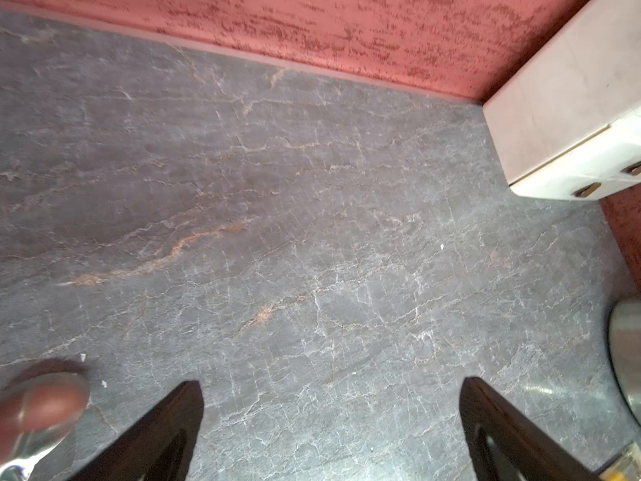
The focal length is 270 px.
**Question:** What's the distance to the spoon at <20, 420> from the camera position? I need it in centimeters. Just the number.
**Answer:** 20.5

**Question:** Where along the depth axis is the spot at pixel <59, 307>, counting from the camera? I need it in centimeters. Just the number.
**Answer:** 25.1

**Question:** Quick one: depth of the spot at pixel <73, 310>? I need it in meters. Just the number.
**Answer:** 0.253

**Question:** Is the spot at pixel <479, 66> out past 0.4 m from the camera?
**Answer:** yes

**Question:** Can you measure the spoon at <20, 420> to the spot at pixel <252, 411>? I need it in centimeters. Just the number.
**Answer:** 16.7

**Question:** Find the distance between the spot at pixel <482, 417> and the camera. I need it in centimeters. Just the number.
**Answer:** 8.0

